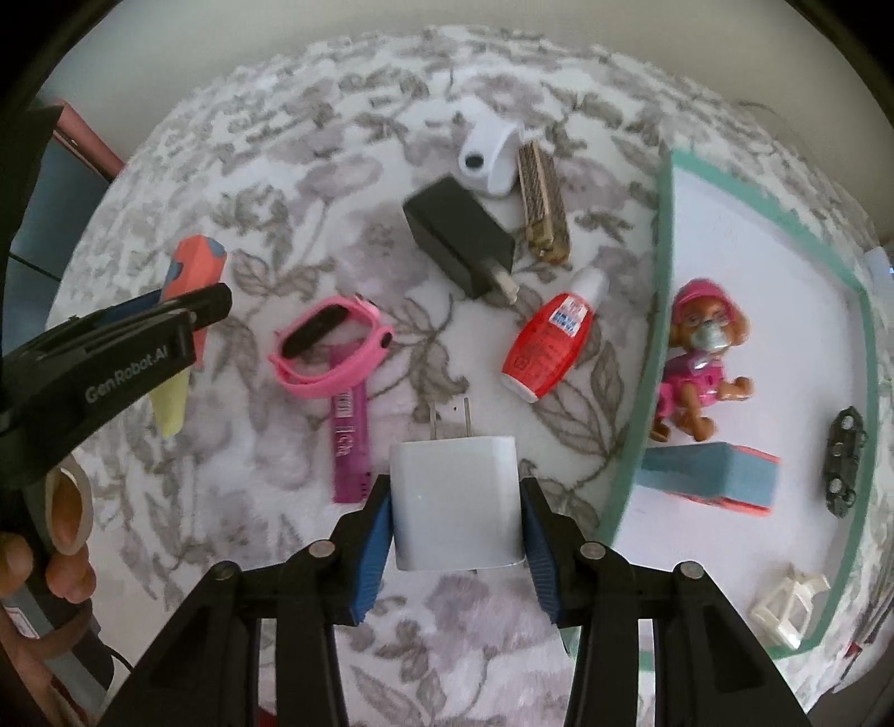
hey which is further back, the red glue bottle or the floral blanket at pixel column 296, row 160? floral blanket
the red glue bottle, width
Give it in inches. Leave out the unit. 1.0
